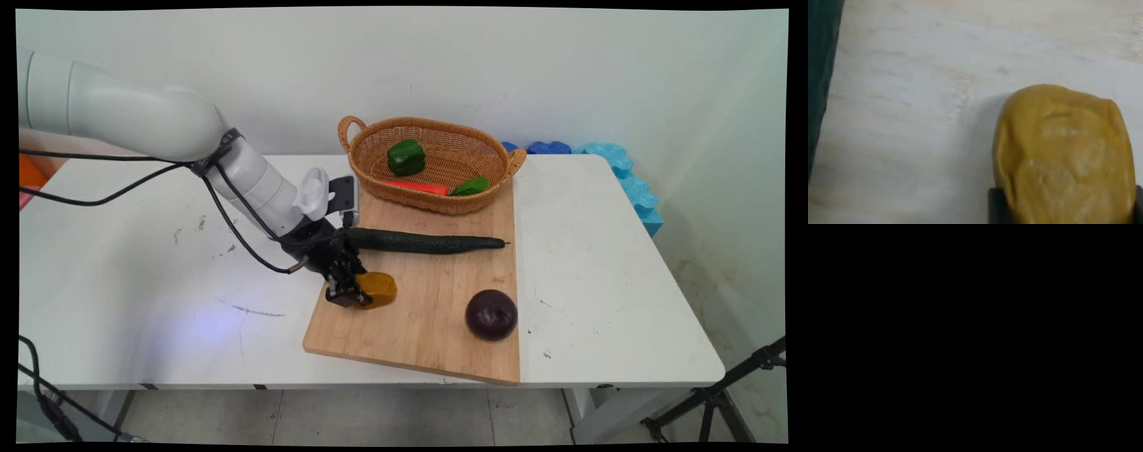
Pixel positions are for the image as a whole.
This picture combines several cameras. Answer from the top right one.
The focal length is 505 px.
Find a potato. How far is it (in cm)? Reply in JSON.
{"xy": [1067, 183], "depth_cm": 17.2}
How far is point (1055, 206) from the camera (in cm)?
17.0
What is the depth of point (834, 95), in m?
0.21
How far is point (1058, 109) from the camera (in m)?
0.18
